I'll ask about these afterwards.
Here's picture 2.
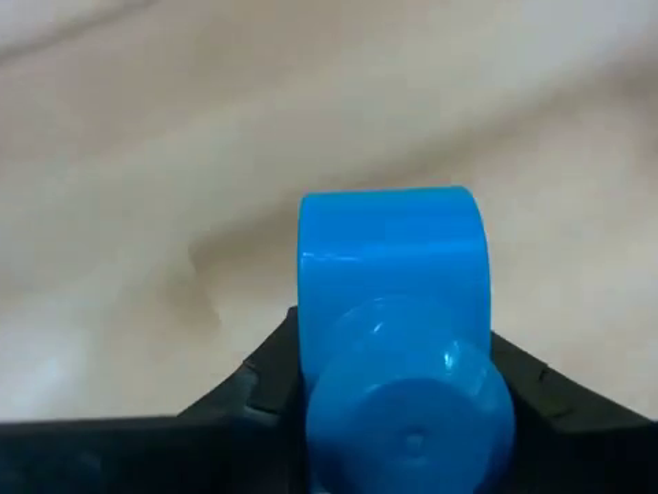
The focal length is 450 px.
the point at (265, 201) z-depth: 18 cm
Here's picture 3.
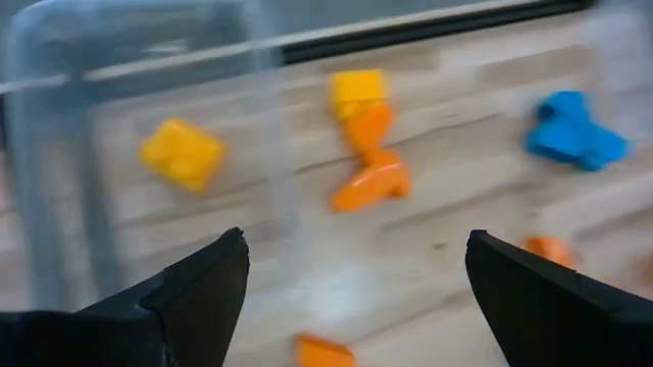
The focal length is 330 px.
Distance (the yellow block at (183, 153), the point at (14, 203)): 20 cm
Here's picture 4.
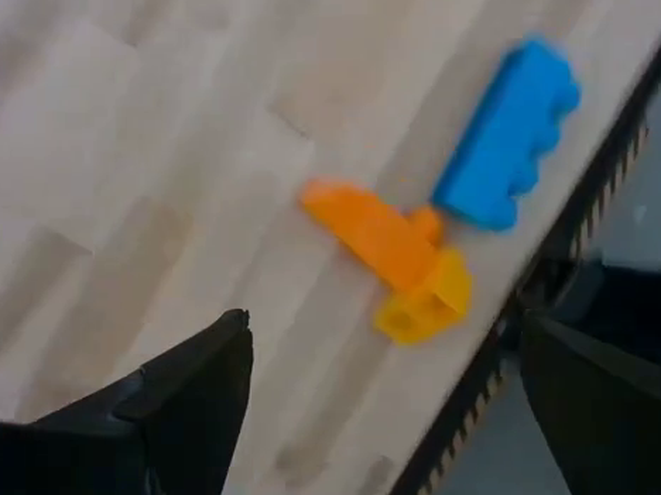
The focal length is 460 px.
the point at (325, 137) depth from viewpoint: 32 cm
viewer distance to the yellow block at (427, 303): 30 cm
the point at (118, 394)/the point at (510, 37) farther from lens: The point at (510, 37)
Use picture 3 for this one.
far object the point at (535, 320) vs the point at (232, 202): The point at (232, 202)
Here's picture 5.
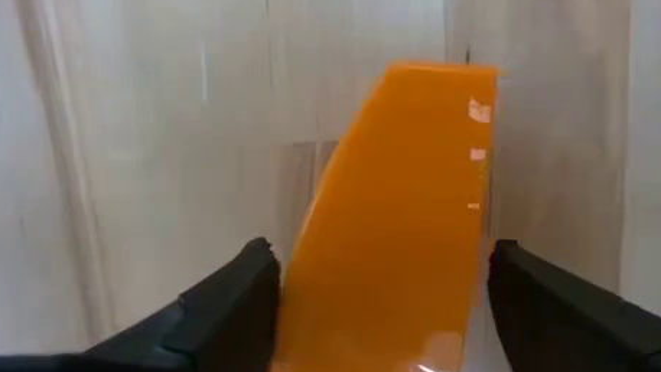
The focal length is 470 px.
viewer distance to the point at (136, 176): 12 cm
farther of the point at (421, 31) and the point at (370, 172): The point at (421, 31)
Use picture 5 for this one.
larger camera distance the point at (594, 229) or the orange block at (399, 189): The point at (594, 229)
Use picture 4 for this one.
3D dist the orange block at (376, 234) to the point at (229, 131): 12 cm
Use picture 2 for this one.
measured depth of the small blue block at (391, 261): 7 cm
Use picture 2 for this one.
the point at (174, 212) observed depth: 18 cm
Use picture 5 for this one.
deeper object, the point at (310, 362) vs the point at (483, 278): The point at (483, 278)
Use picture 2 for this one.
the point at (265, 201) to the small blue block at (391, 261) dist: 12 cm
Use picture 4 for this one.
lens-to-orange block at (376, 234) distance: 30 cm
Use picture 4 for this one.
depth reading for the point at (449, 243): 34 cm
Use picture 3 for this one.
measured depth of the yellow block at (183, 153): 34 cm
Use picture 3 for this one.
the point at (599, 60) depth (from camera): 51 cm
